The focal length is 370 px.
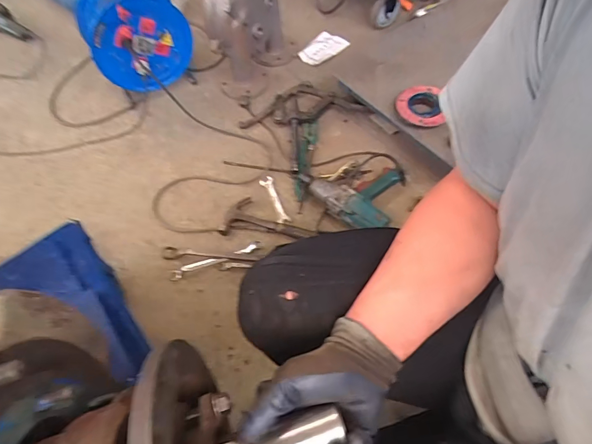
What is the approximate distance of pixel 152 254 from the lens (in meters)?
0.981

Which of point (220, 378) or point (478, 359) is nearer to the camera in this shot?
point (478, 359)

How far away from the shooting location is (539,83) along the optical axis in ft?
0.836

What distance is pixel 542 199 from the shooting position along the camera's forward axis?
0.276 metres

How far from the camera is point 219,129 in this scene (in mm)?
1192

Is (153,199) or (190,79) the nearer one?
(153,199)

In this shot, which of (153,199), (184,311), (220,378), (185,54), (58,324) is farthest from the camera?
(185,54)

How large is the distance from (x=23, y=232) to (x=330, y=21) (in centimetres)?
132.3

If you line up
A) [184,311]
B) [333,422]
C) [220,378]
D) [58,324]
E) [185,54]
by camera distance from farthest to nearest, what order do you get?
1. [185,54]
2. [184,311]
3. [220,378]
4. [58,324]
5. [333,422]

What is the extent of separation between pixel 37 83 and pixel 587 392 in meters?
1.711

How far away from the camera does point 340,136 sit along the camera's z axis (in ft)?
3.855

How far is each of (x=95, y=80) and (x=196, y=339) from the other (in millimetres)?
1064

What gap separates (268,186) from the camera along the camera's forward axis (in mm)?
1083

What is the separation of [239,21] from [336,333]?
1.063 m

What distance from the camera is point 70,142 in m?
1.209

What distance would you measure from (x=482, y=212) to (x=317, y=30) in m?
1.343

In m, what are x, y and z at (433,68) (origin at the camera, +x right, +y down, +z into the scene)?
(0.440, -0.492, 1.194)

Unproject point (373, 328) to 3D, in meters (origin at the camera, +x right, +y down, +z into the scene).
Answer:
(0.078, 0.108, 0.377)

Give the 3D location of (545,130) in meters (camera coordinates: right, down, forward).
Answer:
(0.175, -0.064, 0.261)

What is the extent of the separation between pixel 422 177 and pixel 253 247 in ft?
1.705

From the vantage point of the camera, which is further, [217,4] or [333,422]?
[217,4]

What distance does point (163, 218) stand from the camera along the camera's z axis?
1.031 meters

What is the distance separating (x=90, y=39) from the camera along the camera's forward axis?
1.083 metres
